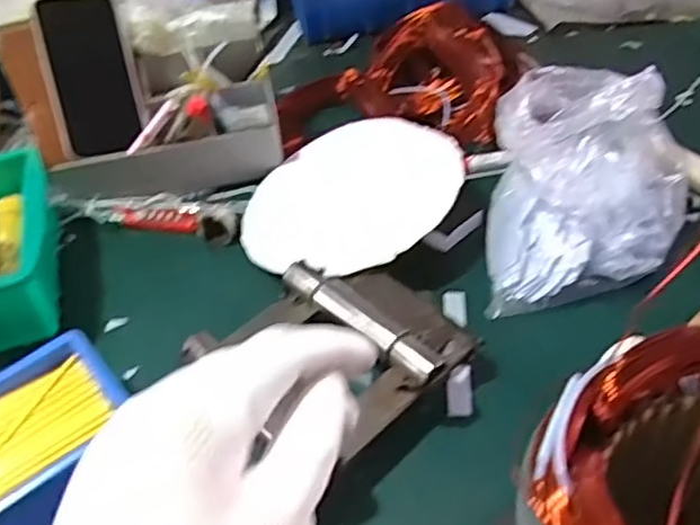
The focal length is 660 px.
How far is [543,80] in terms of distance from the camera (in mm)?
579

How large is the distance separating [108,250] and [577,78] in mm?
458

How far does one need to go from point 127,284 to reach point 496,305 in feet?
1.108

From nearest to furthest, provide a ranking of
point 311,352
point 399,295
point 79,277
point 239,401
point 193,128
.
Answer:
point 239,401 → point 311,352 → point 399,295 → point 79,277 → point 193,128

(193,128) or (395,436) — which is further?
(193,128)

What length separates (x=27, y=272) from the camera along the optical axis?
1.592ft

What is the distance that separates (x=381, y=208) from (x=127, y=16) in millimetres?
304

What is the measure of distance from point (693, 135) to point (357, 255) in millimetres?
634

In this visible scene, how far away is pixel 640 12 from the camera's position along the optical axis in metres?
0.847

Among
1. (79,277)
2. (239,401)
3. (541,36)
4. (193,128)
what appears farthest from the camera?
(541,36)

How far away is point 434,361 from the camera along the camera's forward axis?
16.57 inches

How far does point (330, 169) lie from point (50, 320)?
27.0 centimetres

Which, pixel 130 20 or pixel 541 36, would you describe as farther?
pixel 541 36

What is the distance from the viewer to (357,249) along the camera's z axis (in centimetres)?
51.4

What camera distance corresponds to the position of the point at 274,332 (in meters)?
0.243

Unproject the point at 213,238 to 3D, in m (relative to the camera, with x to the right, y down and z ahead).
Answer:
(-0.120, -0.021, 0.582)

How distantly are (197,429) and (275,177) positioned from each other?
1.455 feet

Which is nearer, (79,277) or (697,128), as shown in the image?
(79,277)

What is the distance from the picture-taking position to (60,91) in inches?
23.49

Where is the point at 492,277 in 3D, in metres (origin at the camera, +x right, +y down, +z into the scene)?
(0.112, 0.012, 0.523)

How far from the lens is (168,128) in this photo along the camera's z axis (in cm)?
60.7

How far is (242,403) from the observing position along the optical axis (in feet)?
0.696

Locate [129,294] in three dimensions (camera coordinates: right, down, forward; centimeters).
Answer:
(-20.6, 3.0, 61.5)
